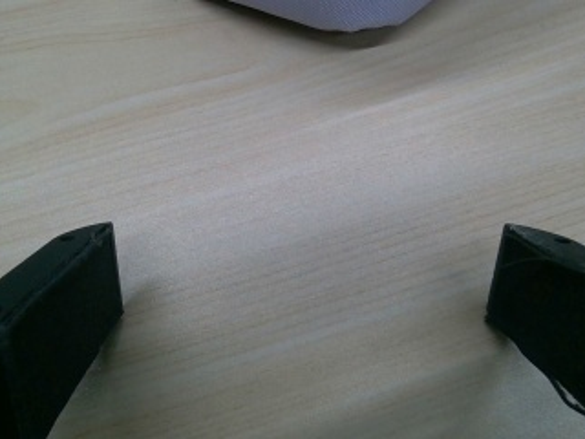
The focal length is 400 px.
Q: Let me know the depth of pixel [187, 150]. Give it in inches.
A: 4.9
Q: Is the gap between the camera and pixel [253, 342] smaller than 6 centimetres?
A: No.
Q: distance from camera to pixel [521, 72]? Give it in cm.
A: 14.3
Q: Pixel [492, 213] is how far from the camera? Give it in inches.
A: 4.6
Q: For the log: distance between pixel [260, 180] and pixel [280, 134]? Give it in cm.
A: 1.8
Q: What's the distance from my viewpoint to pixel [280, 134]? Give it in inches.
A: 5.0
